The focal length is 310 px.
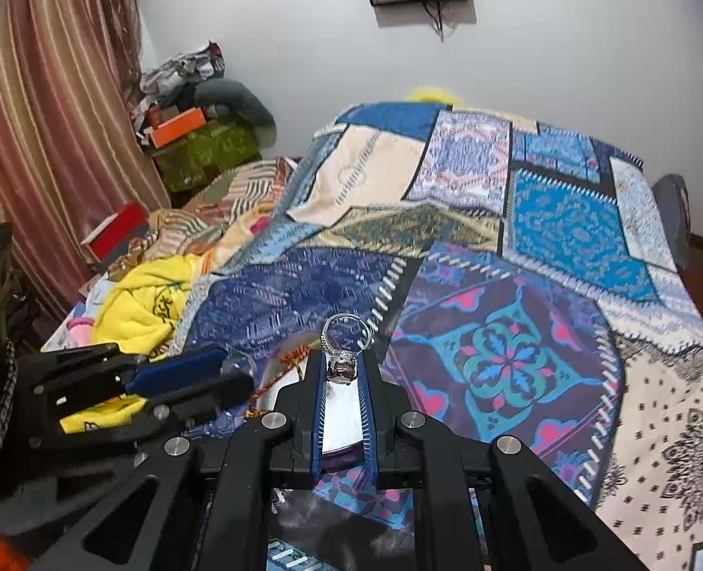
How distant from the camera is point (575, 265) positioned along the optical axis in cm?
33.1

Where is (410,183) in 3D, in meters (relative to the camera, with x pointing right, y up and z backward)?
(0.105, 0.181, -0.525)

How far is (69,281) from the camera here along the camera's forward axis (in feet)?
3.797

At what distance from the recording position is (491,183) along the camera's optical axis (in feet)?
1.592

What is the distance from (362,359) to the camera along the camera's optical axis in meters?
0.112

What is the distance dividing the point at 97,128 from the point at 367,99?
59.09 inches

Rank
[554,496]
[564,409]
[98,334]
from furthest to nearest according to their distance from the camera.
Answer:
[98,334]
[564,409]
[554,496]

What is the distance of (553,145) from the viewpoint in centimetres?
49.0

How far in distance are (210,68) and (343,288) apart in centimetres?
162.9

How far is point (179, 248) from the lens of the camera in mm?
743

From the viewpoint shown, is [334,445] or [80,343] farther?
[80,343]

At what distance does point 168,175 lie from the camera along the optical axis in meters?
1.462

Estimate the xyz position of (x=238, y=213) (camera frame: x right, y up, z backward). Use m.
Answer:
(-0.344, 0.219, -0.891)

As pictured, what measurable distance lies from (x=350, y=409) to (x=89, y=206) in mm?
1857

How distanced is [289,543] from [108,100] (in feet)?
6.789

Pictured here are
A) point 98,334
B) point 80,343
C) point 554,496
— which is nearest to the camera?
point 554,496

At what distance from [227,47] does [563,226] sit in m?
1.798

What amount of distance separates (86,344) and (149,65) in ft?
6.618

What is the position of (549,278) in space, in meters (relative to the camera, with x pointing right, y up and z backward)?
(0.208, 0.007, -0.281)

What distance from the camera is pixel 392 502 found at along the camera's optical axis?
0.163m

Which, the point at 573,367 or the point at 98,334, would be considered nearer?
the point at 573,367

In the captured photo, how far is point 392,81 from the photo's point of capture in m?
1.163

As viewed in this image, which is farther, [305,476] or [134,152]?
[134,152]
